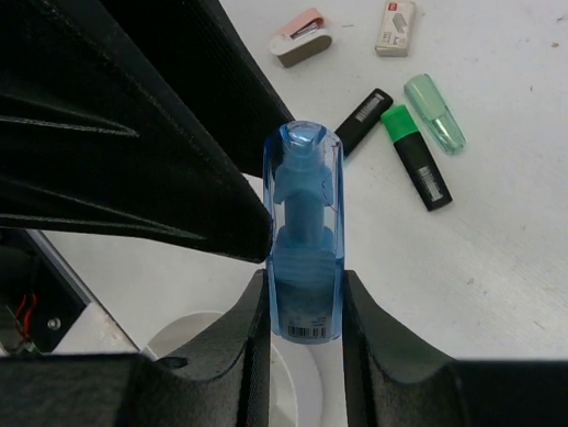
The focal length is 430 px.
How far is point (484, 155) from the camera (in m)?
0.394
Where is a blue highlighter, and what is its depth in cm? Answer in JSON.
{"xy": [303, 154], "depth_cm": 10.6}
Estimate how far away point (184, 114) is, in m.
0.094
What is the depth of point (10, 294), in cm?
47.9
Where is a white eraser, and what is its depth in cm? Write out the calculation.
Position in the image: (398, 17)
Edges: (390, 56), (402, 0)
Size in the image = sqrt((402 - 390)^2 + (56 - 0)^2) = 57 px
True size ≈ 5.8 cm
Distance = focal length * true size / size in the image = 430 * 5.8 / 57 = 43.8 cm
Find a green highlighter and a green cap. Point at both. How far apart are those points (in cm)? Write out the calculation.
Green highlighter: pixel (422, 93), depth ≈ 40.9 cm
Green cap: pixel (398, 121), depth ≈ 40.8 cm
Difference across the image ≈ 3.5 cm
Depth difference = 40.9 - 40.8 = 0.1 cm
Distance = sqrt(difference across the image^2 + depth difference^2) = sqrt(3.5^2 + 0.1^2) = 3.5 cm
